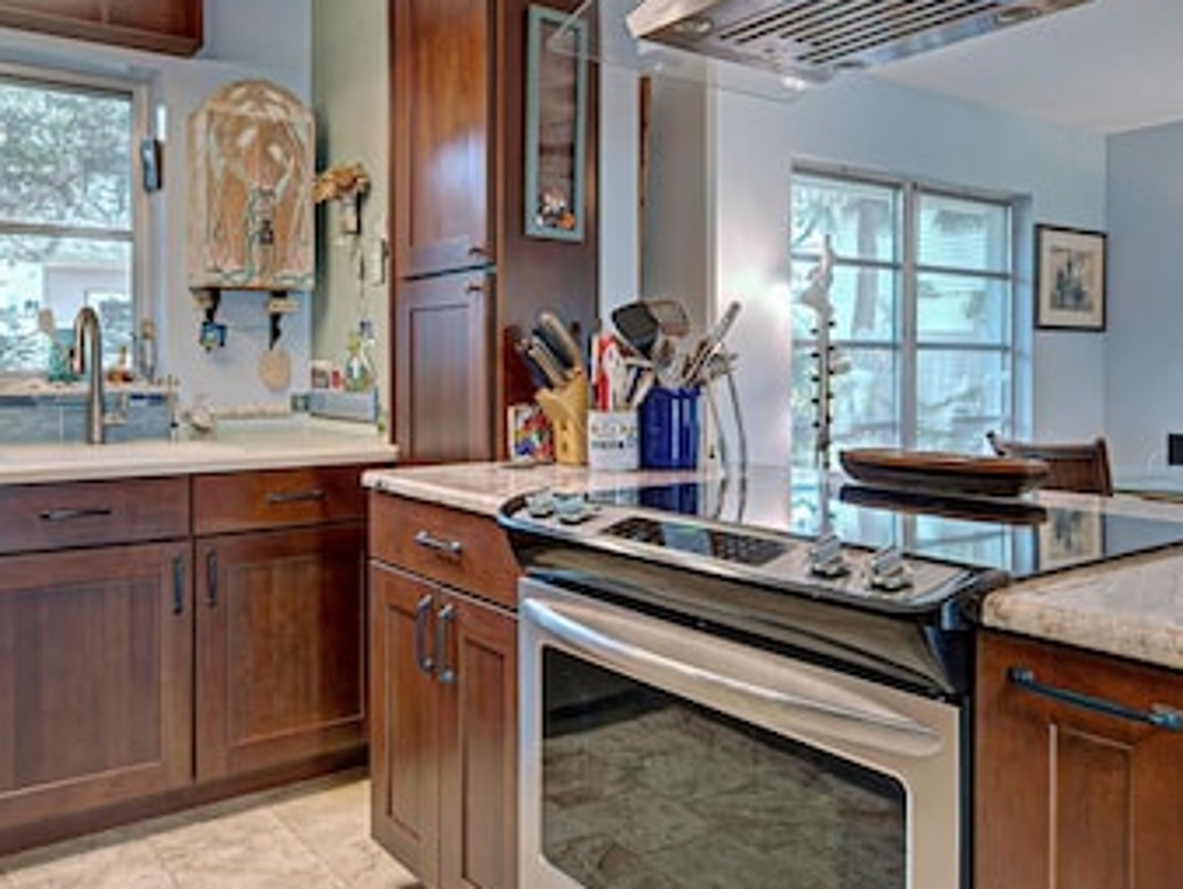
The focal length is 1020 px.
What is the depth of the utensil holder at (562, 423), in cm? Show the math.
Edges: (559, 382), (584, 465)
Actual span ≈ 20.2 cm
Span in the image = √((584 - 559)² + (465 - 382)²) = 87 px
Depth = focal length × actual span / span in the image = 1020 × 20.2 / 87 = 236.8 cm
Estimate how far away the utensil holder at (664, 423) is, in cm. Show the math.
Edges: (669, 388), (669, 471)
Actual span ≈ 18.5 cm
Span in the image = 471 - 388 = 83 px
Depth = focal length × actual span / span in the image = 1020 × 18.5 / 83 = 227.3 cm
